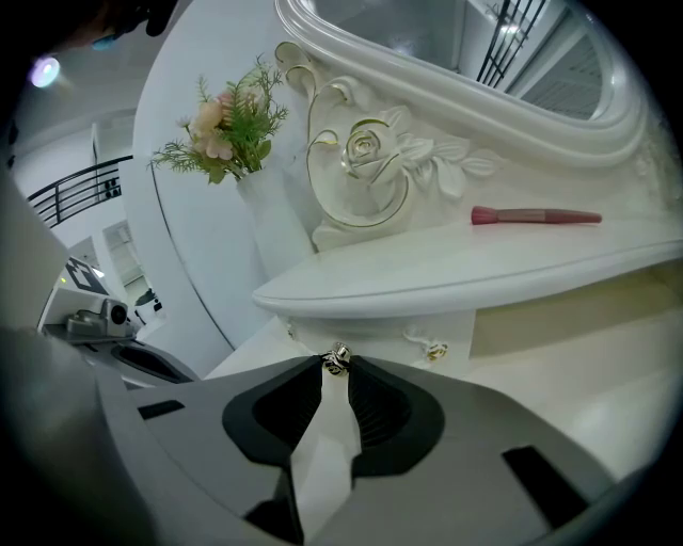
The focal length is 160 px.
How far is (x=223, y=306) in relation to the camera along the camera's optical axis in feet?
2.388

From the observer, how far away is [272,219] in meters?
0.218

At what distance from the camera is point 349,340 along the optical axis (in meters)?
0.117

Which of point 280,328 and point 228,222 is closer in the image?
point 280,328

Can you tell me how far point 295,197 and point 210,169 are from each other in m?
0.132

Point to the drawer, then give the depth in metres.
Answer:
[384,328], 0.107 metres

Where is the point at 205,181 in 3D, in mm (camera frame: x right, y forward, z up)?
(-419, 377, 295)

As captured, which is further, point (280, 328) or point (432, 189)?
point (280, 328)

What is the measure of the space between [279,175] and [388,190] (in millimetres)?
170

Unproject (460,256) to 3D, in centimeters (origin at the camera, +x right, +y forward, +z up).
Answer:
(7.1, 8.0, 1.1)

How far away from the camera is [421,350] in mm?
99

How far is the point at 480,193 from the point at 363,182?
0.123 meters

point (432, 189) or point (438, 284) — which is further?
point (432, 189)

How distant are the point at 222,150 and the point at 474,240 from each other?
0.267 meters

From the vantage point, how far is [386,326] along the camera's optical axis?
10.3cm

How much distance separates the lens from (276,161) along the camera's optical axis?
8.62 inches

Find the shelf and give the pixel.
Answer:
(480, 266)

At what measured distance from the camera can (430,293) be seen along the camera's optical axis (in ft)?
0.204

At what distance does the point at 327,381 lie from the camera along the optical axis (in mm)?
138
